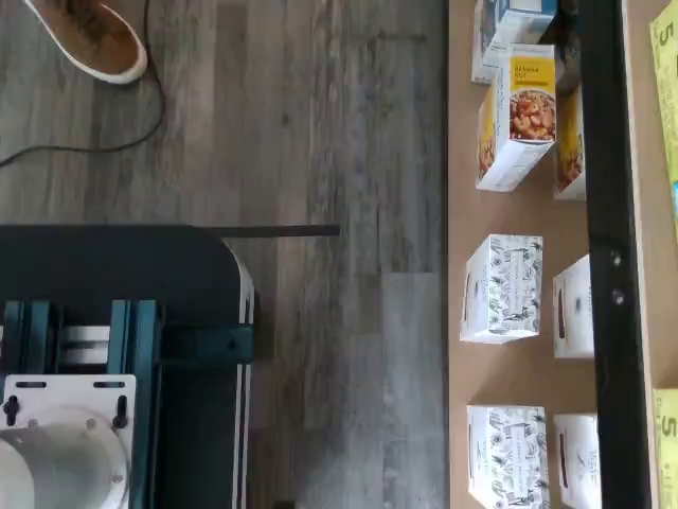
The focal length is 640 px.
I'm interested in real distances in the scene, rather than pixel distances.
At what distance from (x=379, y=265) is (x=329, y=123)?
0.822 feet

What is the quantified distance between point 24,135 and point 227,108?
344 mm

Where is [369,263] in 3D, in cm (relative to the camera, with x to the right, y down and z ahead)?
(3.4, -0.4, 101.7)

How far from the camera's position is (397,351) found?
0.994 metres

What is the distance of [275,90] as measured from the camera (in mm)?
1067

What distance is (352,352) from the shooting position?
0.996 metres

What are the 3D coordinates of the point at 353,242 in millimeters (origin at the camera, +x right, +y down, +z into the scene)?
(8, -38, 1022)

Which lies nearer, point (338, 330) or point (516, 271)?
point (516, 271)

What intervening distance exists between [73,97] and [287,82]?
1.197 feet

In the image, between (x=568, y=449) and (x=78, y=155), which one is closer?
(x=568, y=449)

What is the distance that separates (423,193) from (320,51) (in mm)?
299

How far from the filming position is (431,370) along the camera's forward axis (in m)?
0.989

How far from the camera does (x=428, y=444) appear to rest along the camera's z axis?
3.183 ft

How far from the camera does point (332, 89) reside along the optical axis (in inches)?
41.82

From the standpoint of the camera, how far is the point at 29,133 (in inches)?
42.55

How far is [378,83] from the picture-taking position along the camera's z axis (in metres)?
1.062
